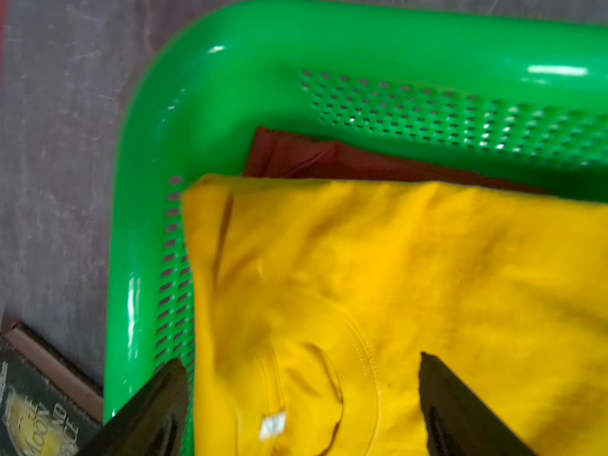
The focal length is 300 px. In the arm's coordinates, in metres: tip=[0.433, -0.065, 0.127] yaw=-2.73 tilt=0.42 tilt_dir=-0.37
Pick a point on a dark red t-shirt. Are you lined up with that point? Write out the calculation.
Dark red t-shirt: at (315, 157)
Going straight down, the gripper lands at: (335, 294)
Error right in the image: about -0.020 m
Error up in the image: about 0.064 m
Image right, in the arm's axes = (cos(yaw), sin(yaw)) = (cos(-2.73), sin(-2.73)) = (-0.916, -0.400)
Image up, in the arm's axes = (-sin(yaw), cos(yaw)) = (0.400, -0.916)
Move = error right * image right + error up * image up = -0.020 * (-0.916, -0.400) + 0.064 * (0.400, -0.916) = (0.044, -0.051) m
Goal = tip + move = (0.433, -0.065) + (0.044, -0.051) = (0.477, -0.116) m
Distance to move = sqrt(0.044^2 + (-0.051)^2) = 0.067 m
Lined up (within 0.02 m)? 0.067 >= 0.02, so no
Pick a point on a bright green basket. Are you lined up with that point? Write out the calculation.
Bright green basket: at (246, 38)
Going straight down, the gripper lands at: (335, 294)
Error right in the image: about -0.027 m
Error up in the image: about 0.103 m
Image right, in the arm's axes = (cos(yaw), sin(yaw)) = (cos(-2.73), sin(-2.73)) = (-0.916, -0.400)
Image up, in the arm's axes = (-sin(yaw), cos(yaw)) = (0.400, -0.916)
Move = error right * image right + error up * image up = -0.027 * (-0.916, -0.400) + 0.103 * (0.400, -0.916) = (0.066, -0.084) m
Goal = tip + move = (0.433, -0.065) + (0.066, -0.084) = (0.499, -0.149) m
Distance to move = sqrt(0.066^2 + (-0.084)^2) = 0.107 m
Lined up (within 0.02 m)? 0.107 >= 0.02, so no
